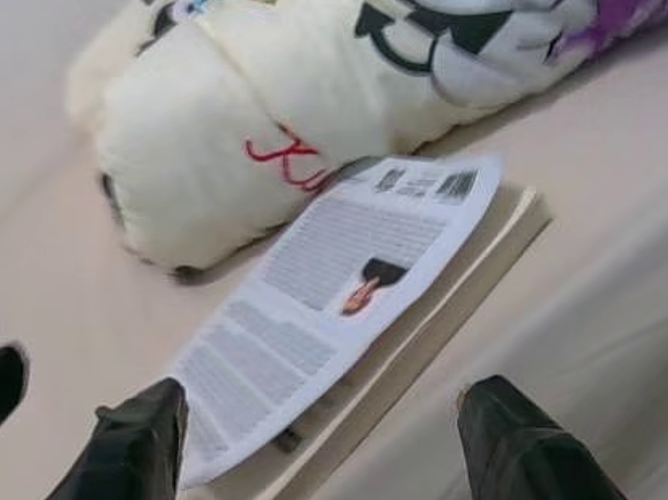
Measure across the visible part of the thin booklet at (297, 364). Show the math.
Actual size ≈ 19.6 cm
Opposite edges: (193, 485), (478, 157)
Size in pixels = √((478 - 193)² + (485 - 157)²) = 435 px
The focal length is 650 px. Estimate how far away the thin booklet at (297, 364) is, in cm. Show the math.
Distance from the camera = focal length × actual size / size in pixels = 650 × 19.6 / 435 = 29.3 cm
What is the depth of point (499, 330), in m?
0.262
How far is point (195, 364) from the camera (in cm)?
37.1
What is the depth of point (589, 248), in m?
0.258
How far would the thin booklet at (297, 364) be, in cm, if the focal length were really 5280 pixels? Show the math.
Distance from the camera = focal length × actual size / size in pixels = 5280 × 19.6 / 435 = 237.9 cm
